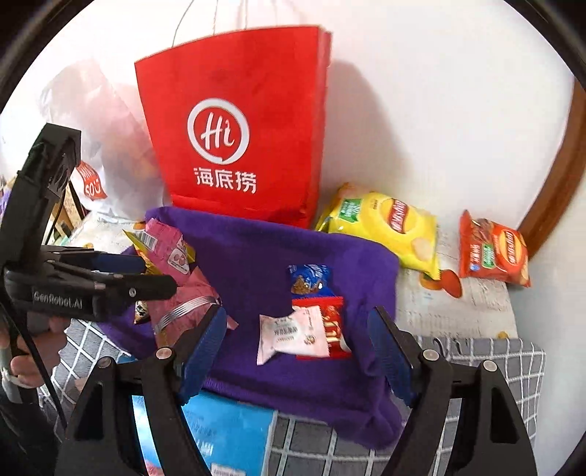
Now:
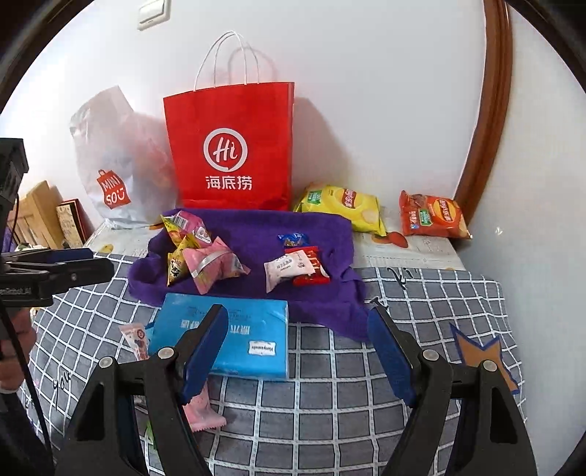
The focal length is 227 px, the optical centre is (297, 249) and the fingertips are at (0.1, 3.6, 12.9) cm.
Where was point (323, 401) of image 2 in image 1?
out of view
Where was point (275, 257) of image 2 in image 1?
[276, 313]
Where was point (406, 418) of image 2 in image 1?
out of view
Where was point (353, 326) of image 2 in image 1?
[367, 435]
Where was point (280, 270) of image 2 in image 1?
[278, 340]
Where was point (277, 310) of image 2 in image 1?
[256, 427]
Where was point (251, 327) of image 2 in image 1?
[215, 446]
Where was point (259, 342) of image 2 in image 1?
[223, 468]
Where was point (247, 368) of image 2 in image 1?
out of view
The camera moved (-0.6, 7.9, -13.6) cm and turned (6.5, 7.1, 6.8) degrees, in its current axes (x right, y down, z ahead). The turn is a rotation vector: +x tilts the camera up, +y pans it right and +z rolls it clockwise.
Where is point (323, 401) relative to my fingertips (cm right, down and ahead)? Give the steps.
In image 1: out of view, so can't triangulate
Estimated depth ≈ 21.1 cm
Right of the camera ≈ 2.9 cm
Down from the camera ≈ 17.1 cm
From the fingertips = (right, down, depth) - fingertips = (2.9, 17.1, 21.1) - (0.1, 3.6, 12.9) = (2.8, 13.5, 8.2) cm
Would the fingertips close on that exact spot? no
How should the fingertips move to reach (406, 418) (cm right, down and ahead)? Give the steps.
In image 1: out of view, so can't triangulate
Estimated depth ≈ 18.1 cm
Right of the camera ≈ 12.5 cm
Down from the camera ≈ 19.3 cm
From the fingertips = (right, down, depth) - fingertips = (12.5, 19.3, 18.1) - (0.1, 3.6, 12.9) = (12.4, 15.7, 5.2) cm
Would the fingertips close on that exact spot? no
